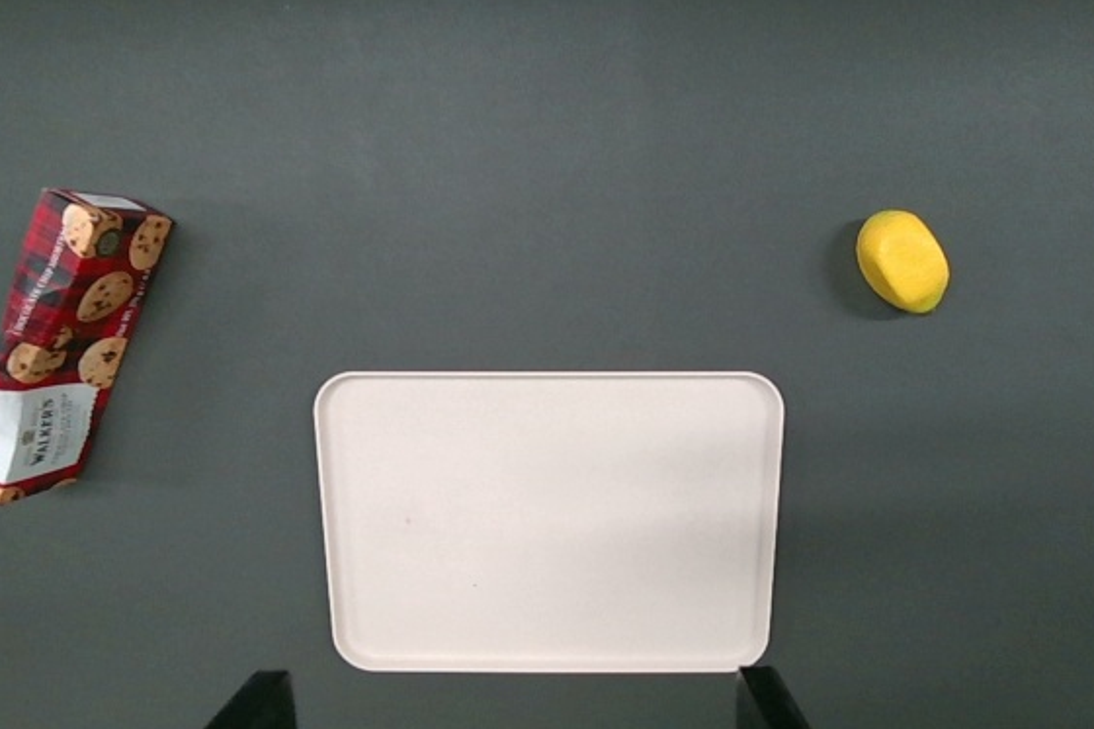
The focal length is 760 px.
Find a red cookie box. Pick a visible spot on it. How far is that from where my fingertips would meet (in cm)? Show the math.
Where the fingertips would meet: pixel (510, 671), depth ≈ 16.3 cm
Red cookie box: pixel (94, 247), depth ≈ 51.3 cm
Forward = object depth - fingertip depth = 51.3 - 16.3 = 35.0 cm
Right of the fingertips ≈ -31.0 cm
Down from the fingertips ≈ -17.6 cm
Distance = √(forward² + right² + down²) = √(35.0² + (-31.0)² + (-17.6)²) = 50.0 cm
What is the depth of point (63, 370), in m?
0.56
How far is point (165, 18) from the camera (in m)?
0.55
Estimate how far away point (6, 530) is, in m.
0.64
